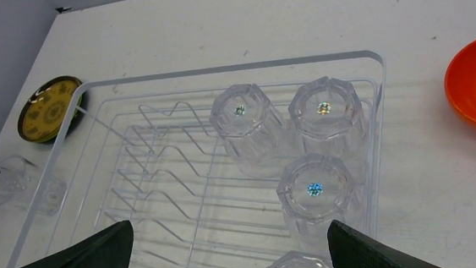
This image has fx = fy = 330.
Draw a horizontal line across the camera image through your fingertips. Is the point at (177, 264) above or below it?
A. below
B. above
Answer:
A.
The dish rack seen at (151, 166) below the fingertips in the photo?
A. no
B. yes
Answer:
A.
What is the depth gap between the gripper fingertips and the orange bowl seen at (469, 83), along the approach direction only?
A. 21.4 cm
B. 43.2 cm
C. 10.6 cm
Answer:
A.
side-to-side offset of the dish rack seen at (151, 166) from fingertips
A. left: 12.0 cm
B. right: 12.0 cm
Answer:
A.
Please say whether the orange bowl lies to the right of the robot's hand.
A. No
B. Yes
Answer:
B.
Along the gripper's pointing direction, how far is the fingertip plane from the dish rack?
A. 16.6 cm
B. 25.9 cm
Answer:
B.
